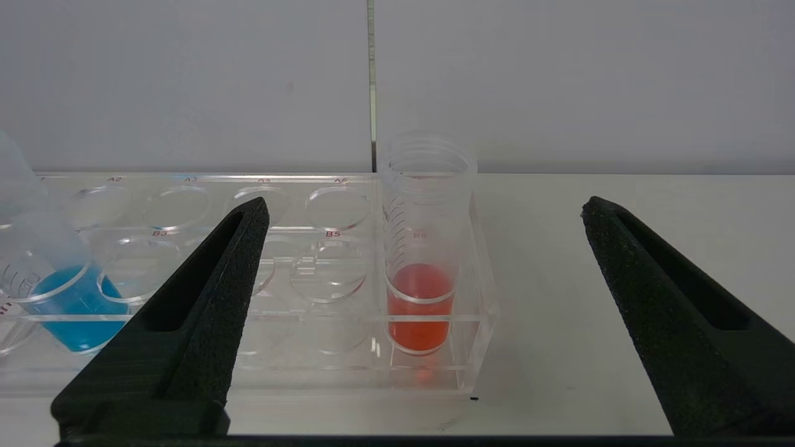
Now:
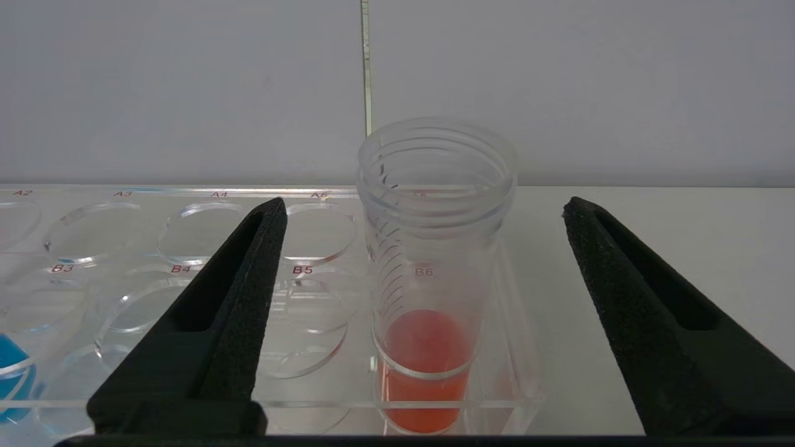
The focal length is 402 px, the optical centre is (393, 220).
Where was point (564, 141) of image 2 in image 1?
[540, 135]
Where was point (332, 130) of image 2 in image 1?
[352, 128]
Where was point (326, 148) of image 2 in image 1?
[347, 142]
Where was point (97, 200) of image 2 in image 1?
[167, 184]
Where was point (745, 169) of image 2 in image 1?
[697, 157]
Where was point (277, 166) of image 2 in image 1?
[308, 157]
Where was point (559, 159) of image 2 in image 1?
[538, 149]
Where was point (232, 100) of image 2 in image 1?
[274, 106]
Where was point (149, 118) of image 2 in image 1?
[209, 120]
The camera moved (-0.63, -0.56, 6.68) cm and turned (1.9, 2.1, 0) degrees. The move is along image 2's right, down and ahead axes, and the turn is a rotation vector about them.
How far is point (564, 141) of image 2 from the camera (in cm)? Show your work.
Match in image 1: (540, 135)
Lens distortion: small
Without the rotation = (540, 135) rotated by (-1.9, -2.1, 0) degrees = (523, 150)
Disparity in x = 523 - 564 = -41 px
Pixels from centre = 523 - 393 = 130 px
Depth = (focal length × move right - pixels from centre × move ahead) / disparity = (402 × (-0.63) - 130 × 6.68) / (-41) = (-253.26 - 868.4) / (-41) = -1121.66 / (-41) = 27.4 cm
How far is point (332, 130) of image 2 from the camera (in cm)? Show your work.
Match in image 1: (352, 128)
Lens distortion: small
Without the rotation = (352, 128) rotated by (-1.9, -2.1, 0) degrees = (337, 142)
Disparity in y = 142 - 130 = 12 px
Pixels from centre = 142 - 220 = -78 px
Depth = (focal length × move down - pixels from centre × move ahead) / disparity = (402 × (-0.56) - (-78) × 6.68) / 12 = (-225.12 - (-521.04)) / 12 = 295.92 / 12 = 24.7 cm
